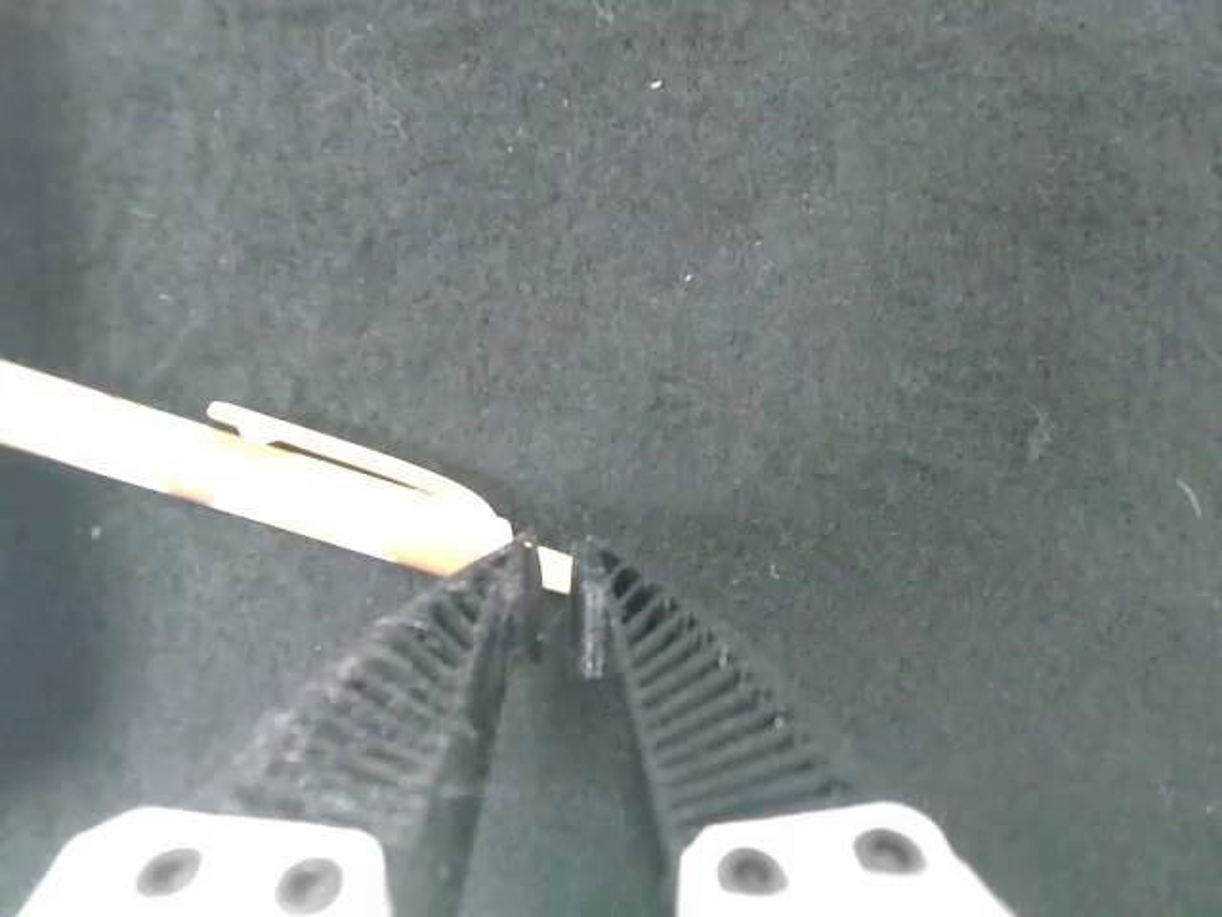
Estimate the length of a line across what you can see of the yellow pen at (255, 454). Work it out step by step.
Physical size ≈ 1.6 cm
Opposite edges: (237, 516), (267, 416)
Size in the image = √((267 - 237)² + (516 - 416)²) = 104 px
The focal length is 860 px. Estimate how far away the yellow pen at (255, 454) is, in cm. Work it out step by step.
Depth = focal length · physical size / size in the image = 860 · 1.6 / 104 = 13.2 cm
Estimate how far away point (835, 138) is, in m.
0.142
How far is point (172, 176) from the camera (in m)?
0.132
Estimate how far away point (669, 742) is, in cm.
8.9
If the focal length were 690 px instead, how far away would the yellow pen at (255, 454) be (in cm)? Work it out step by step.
Depth = focal length · physical size / size in the image = 690 · 1.6 / 104 = 10.6 cm
